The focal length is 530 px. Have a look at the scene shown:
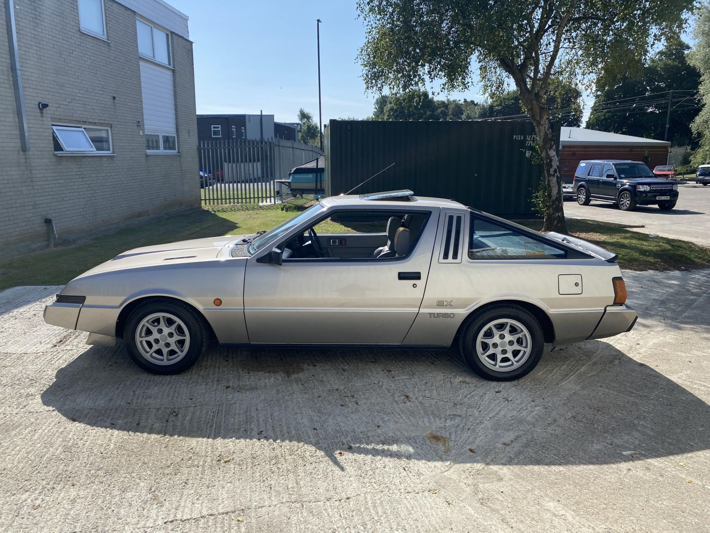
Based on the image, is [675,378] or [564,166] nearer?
[675,378]

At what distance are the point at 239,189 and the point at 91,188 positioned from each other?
8310 mm

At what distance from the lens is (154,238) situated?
11938mm

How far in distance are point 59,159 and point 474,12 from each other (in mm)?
8843

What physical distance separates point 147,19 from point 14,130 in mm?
6960

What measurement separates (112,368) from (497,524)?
11.6 feet

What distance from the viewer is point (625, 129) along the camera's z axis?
58.6 metres

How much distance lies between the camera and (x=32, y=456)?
3.43m

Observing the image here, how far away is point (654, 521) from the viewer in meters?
2.91

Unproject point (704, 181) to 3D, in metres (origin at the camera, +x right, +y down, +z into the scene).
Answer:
(22.26, -5.43, 34.03)

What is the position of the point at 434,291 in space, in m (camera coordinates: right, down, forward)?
(0.67, 0.21, 4.53)

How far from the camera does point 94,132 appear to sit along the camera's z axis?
12578 mm

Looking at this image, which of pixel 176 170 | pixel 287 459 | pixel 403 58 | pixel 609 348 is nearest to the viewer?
pixel 287 459

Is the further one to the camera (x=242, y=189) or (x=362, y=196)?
(x=242, y=189)

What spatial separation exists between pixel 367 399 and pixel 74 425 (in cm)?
216

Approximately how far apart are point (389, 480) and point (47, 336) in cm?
420

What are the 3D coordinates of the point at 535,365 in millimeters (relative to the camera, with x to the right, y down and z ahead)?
(1584, 868, 4688)

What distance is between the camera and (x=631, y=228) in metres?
14.1

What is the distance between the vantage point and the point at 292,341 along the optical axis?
4.62 metres

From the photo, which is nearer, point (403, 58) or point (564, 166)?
point (403, 58)

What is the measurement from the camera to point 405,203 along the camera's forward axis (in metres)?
4.88

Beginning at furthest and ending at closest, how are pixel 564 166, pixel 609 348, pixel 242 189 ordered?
1. pixel 564 166
2. pixel 242 189
3. pixel 609 348

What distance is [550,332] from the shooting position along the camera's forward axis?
186 inches
